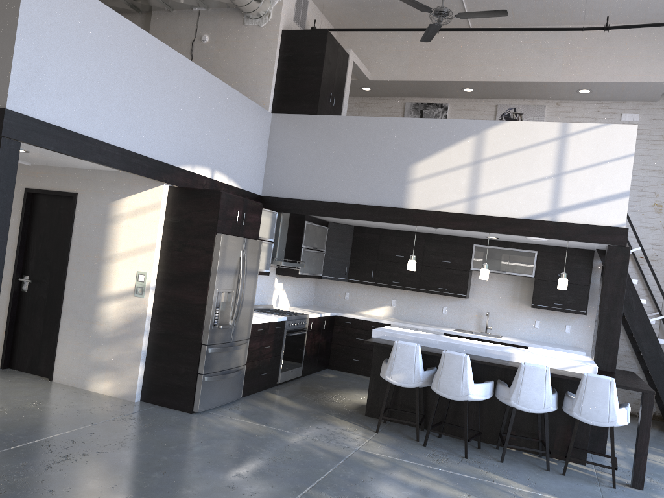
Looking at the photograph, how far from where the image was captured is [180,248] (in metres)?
5.72

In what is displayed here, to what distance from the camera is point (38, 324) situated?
20.6 feet

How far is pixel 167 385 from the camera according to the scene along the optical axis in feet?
18.6

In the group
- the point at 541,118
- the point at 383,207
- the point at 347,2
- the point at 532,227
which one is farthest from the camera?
the point at 541,118

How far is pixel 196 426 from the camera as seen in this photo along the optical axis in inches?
204

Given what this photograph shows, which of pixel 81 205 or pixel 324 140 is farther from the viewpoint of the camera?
pixel 324 140

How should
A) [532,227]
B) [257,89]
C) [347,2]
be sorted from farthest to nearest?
1. [347,2]
2. [257,89]
3. [532,227]

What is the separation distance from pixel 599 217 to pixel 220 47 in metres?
5.36

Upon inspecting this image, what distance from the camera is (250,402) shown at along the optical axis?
6.30m

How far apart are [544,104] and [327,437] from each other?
643cm

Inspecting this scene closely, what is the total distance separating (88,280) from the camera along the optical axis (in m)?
6.01

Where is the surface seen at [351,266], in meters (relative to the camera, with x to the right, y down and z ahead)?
(0.31, 0.13, 9.22)

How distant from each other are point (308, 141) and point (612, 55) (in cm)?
441

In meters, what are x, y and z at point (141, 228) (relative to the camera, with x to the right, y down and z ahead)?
(-1.93, -0.30, 5.81)

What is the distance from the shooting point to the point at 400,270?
29.3 feet

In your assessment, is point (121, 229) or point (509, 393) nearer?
point (509, 393)

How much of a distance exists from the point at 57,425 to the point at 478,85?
7236mm

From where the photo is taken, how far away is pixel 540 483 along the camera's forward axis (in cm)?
487

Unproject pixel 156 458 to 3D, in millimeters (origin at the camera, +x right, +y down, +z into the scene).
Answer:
(-1310, 1500, 4295)

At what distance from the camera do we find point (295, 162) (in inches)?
294

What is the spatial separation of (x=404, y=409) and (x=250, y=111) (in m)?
3.99

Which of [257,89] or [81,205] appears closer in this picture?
[81,205]

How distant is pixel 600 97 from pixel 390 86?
10.4ft
